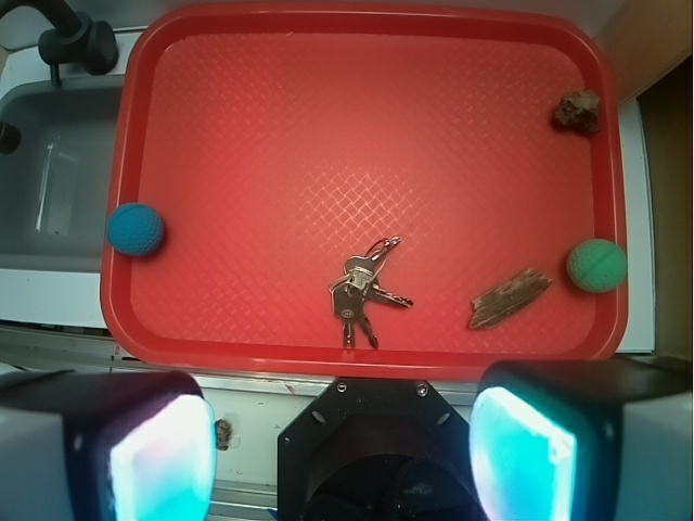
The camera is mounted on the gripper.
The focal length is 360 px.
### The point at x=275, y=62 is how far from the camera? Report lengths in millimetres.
about 326 mm

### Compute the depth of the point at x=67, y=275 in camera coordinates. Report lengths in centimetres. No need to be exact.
about 33 cm

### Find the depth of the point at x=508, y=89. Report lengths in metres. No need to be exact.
about 0.32 m

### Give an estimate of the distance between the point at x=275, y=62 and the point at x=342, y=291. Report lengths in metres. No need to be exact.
about 0.22 m

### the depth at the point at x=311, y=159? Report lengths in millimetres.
about 315 mm

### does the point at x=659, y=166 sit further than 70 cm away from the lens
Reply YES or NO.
NO

